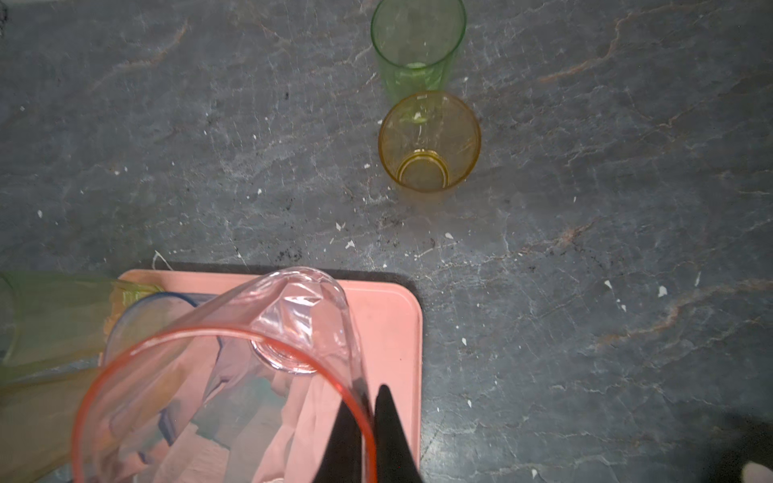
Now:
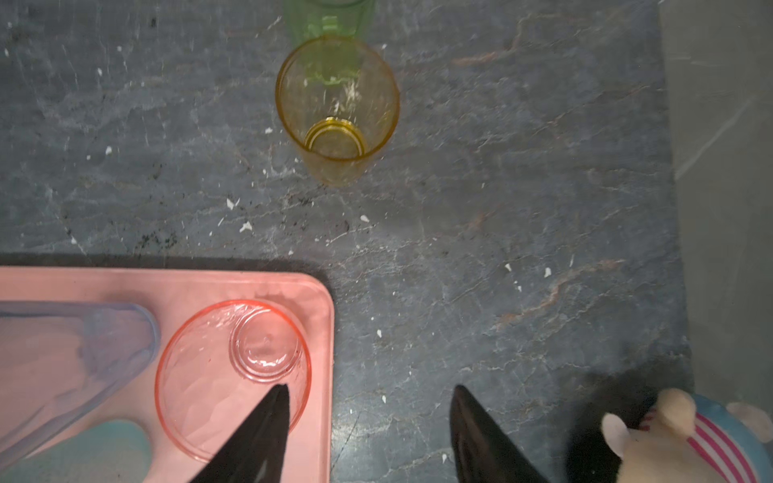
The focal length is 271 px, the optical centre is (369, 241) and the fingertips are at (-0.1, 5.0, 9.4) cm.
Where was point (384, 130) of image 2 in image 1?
[468, 159]
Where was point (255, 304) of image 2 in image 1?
[358, 308]
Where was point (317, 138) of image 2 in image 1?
[406, 168]
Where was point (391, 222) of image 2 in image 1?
[474, 239]
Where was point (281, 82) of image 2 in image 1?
[382, 130]
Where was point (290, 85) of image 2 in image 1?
[388, 130]
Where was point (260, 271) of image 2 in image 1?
[361, 280]
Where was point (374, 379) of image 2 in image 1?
[459, 383]
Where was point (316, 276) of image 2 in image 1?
[406, 286]
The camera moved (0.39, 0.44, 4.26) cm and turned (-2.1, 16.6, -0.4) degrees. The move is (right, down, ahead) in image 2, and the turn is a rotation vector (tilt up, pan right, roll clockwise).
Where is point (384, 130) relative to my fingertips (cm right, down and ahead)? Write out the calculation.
Same point in image 1: (468, 159)
Lens distortion: small
Without the rotation = (468, 159) rotated by (2.1, -16.6, 0.4) degrees = (387, 154)
Shift in y = 154 - 130 = 24 px
Pixels from centre = 154 - 241 = -87 px
Depth = (focal length · move down - pixels from centre · move ahead) / shift = (271 · 0.44 - (-87) · 4.26) / 24 = (119.24 - (-370.62)) / 24 = 489.86 / 24 = 20.4 cm
Right of the camera ≈ 1.1 cm
Down from the camera ≈ -7.9 cm
Offset = (right, down, depth) - fingertips = (1.1, -7.9, 20.4) - (-0.1, 5.0, 9.4) = (1.2, -12.9, 11.0) cm
Is that point where the fingertips would close? no
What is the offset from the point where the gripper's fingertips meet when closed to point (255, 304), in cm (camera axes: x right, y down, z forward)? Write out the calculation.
Same point in image 1: (358, 308)
Lens distortion: small
Without the rotation = (358, 308) rotated by (2.1, -16.6, 0.4) degrees = (276, 301)
Shift in x = 276 - 255 = 21 px
Pixels from centre = 276 - 369 = -93 px
Depth = (focal length · move right - pixels from centre · move ahead) / shift = (271 · 0.39 - (-93) · 4.26) / 21 = (105.69 - (-396.18)) / 21 = 501.87 / 21 = 23.9 cm
Right of the camera ≈ -10.0 cm
Down from the camera ≈ 5.2 cm
Offset = (right, down, depth) - fingertips = (-10.0, 5.2, 23.9) - (-0.1, 5.0, 9.4) = (-9.9, 0.2, 14.5) cm
Is that point where the fingertips would close? no
